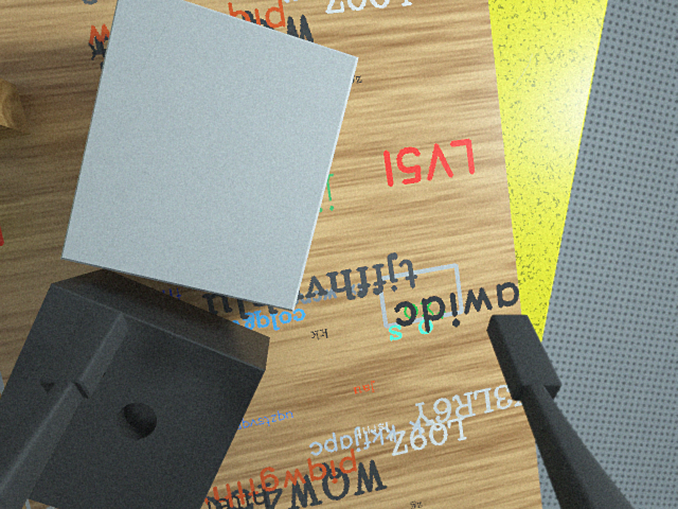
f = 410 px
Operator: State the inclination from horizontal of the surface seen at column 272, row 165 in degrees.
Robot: 0
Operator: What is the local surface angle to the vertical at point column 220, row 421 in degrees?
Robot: 90
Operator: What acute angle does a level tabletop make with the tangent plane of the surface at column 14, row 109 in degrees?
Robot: 90
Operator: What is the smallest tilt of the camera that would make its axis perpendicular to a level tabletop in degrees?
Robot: 9
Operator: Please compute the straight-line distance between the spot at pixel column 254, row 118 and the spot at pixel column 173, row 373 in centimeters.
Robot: 9
